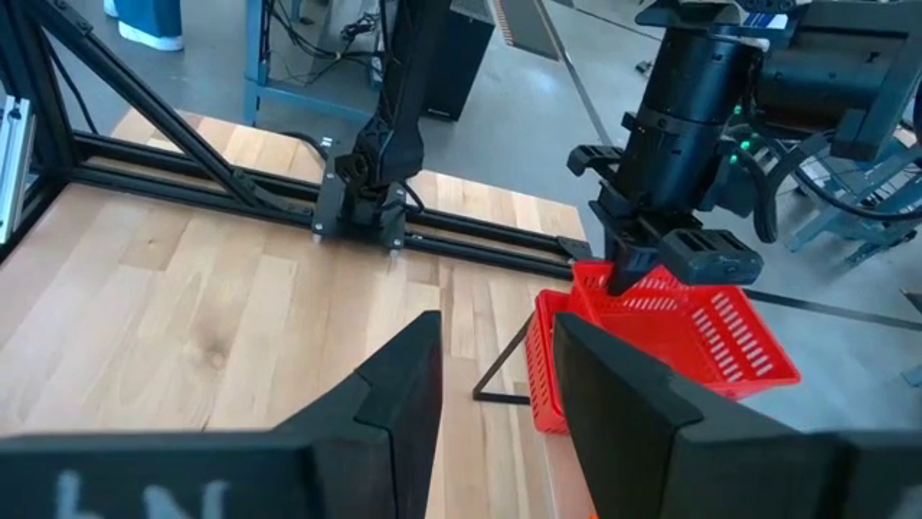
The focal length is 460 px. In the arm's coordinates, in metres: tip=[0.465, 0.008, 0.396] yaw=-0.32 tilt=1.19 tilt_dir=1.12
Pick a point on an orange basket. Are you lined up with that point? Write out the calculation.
Orange basket: pixel (696, 325)
Where the gripper would land if lowered straight down: below the image
Gap right in the image ≈ 0.287 m
Gap up in the image ≈ 0.206 m
Image right, in the arm's axes = (cos(yaw), sin(yaw)) = (cos(-0.32), sin(-0.32)) = (0.949, -0.315)
Image up, in the arm's axes = (-sin(yaw), cos(yaw)) = (0.315, 0.949)
Move = gap right × image right + gap up × image up = 0.287 × (0.949, -0.315) + 0.206 × (0.315, 0.949) = (0.337, 0.105) m
Goal = tip + move = (0.465, 0.008) + (0.337, 0.105) = (0.802, 0.113) m
Length of the move = √(0.337² + 0.105²) = 0.353 m
Lined up (within 0.02 m)? 0.353 ≥ 0.02, so no
